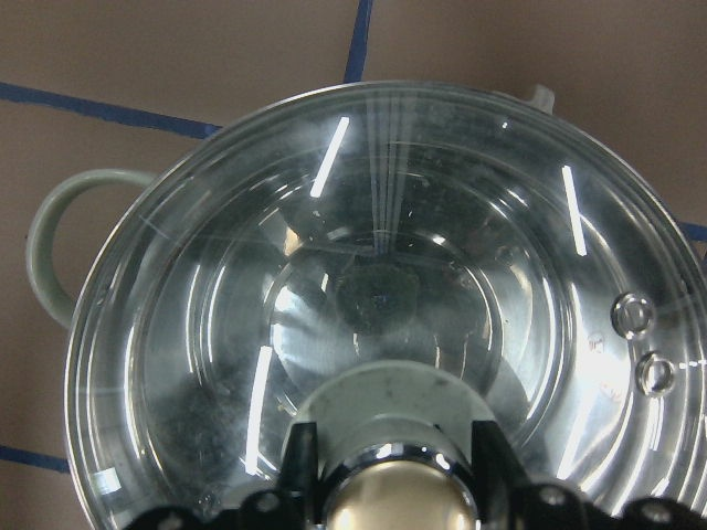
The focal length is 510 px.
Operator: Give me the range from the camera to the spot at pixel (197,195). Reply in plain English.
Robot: In this image, the depth of the spot at pixel (197,195) is roughly 189 mm.
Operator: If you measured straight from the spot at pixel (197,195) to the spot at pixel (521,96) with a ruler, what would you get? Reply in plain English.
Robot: The vector from the spot at pixel (197,195) to the spot at pixel (521,96) has a length of 209 mm.
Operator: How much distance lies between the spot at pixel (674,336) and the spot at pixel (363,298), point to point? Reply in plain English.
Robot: Measured in 3D, the distance from the spot at pixel (674,336) to the spot at pixel (363,298) is 122 mm.
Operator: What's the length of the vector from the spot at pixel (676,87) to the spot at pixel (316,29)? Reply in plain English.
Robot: A straight line from the spot at pixel (676,87) to the spot at pixel (316,29) would be 217 mm long.
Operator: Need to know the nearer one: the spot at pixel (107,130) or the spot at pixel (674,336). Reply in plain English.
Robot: Of the spot at pixel (107,130) and the spot at pixel (674,336), the lower depth value goes to the spot at pixel (674,336).
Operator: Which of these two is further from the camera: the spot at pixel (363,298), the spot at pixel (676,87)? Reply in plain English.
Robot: Out of the spot at pixel (363,298) and the spot at pixel (676,87), the one further from the camera is the spot at pixel (676,87).
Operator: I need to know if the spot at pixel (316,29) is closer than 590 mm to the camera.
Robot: Yep.
